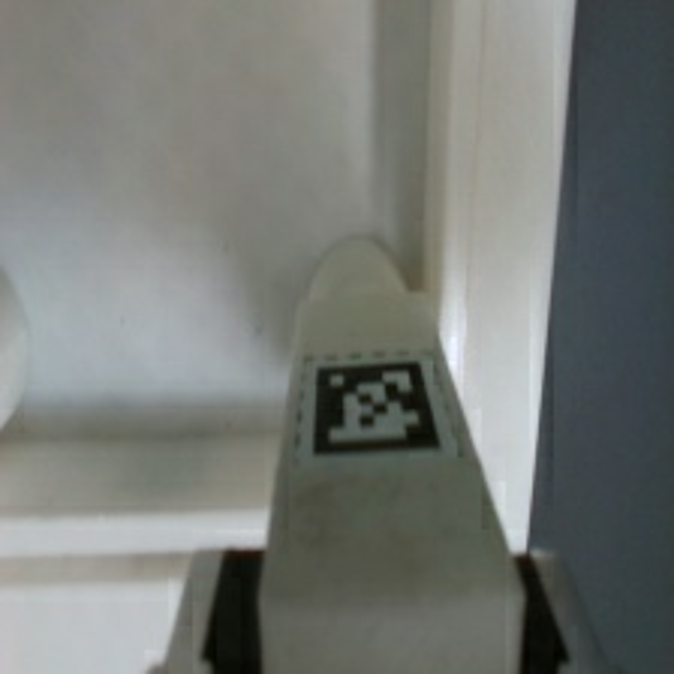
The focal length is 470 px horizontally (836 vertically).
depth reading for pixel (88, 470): 13 centimetres.
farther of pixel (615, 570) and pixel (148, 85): Pixel (615, 570).
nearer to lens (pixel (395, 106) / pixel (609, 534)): Pixel (395, 106).
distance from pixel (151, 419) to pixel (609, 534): 16 centimetres.
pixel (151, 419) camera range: 15 centimetres.
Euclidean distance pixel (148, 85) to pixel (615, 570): 18 centimetres.
